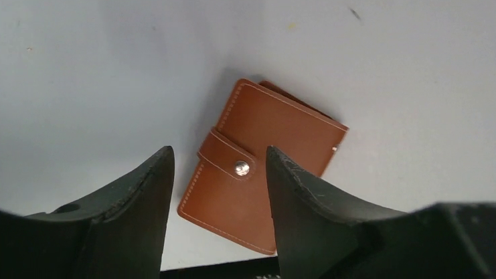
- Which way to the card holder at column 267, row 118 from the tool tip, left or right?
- right
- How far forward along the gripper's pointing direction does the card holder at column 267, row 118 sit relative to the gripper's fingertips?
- approximately 3.5 cm
